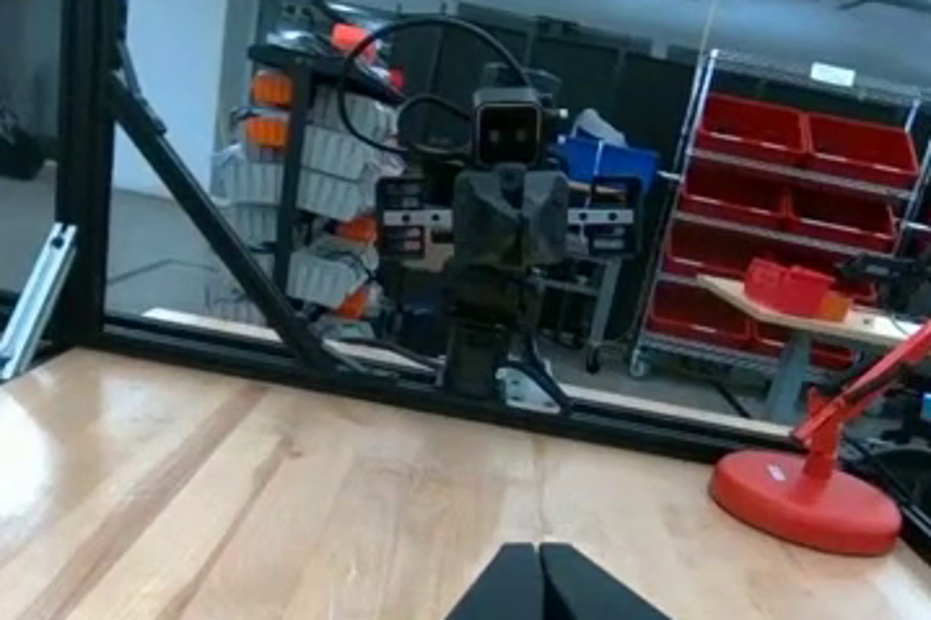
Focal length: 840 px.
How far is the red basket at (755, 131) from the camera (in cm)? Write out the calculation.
Physical size ≈ 54.7 cm
Opposite edges: (700, 119), (807, 141)
Size in pixels = sqrt((807 - 700)^2 + (141 - 119)^2) = 109 px
Depth = focal length * physical size / size in pixels = 840 * 54.7 / 109 = 421.5 cm
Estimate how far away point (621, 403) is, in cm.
83.7
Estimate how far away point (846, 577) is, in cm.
58.6
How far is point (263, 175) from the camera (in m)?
2.900
